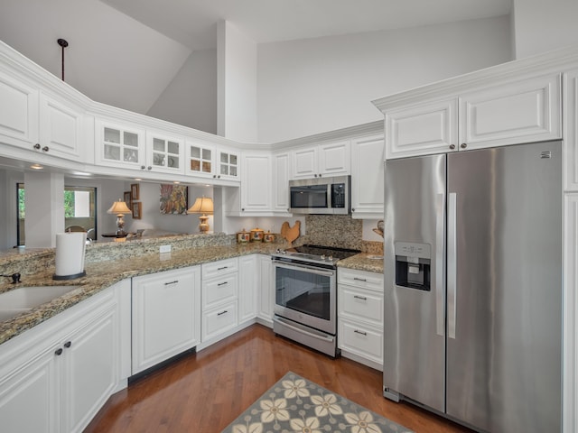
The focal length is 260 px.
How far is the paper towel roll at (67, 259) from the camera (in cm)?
180.1
